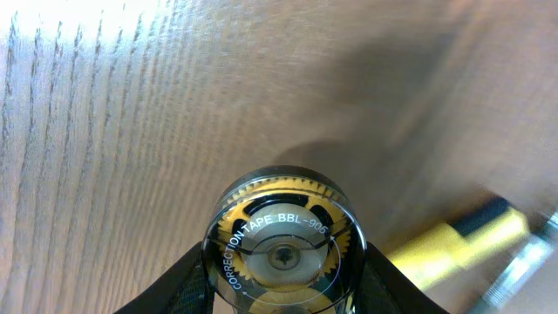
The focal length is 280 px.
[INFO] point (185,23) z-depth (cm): 10.8
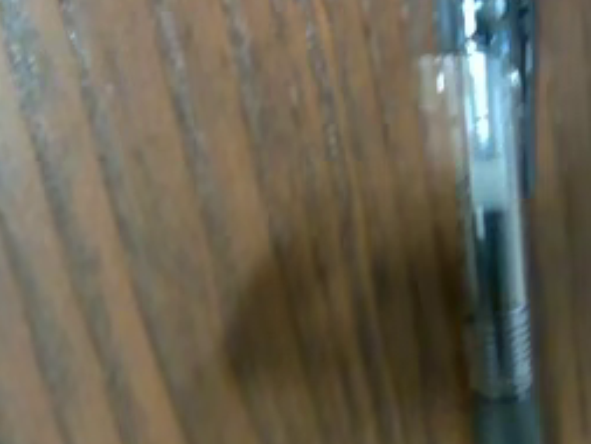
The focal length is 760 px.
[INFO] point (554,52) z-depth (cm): 12.2
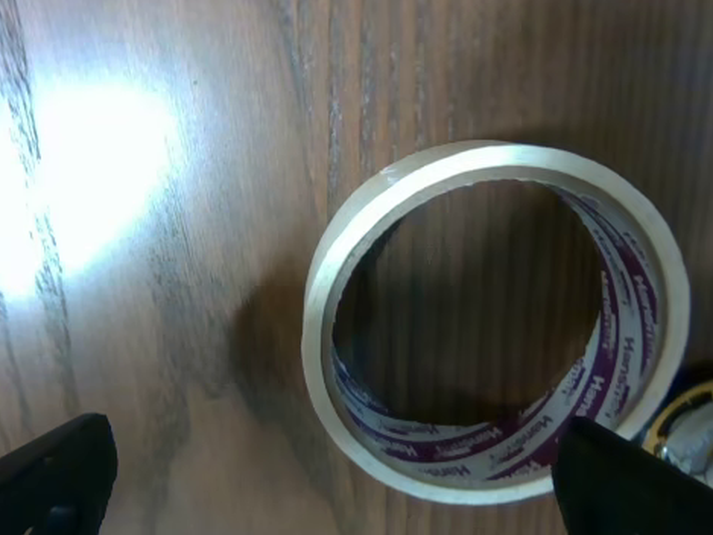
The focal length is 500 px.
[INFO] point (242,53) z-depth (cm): 11.5
